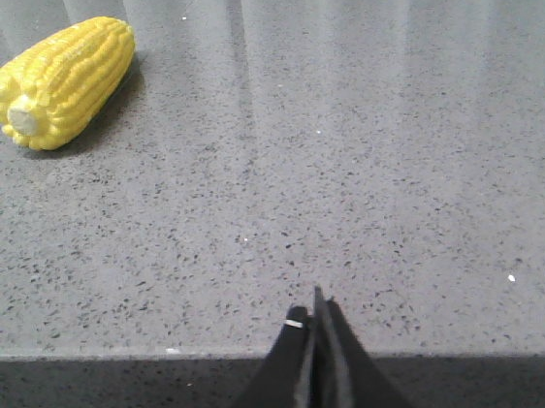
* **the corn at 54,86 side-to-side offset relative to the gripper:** 14.3 cm left
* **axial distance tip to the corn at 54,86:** 17.2 cm
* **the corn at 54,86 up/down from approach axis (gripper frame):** 4.2 cm up
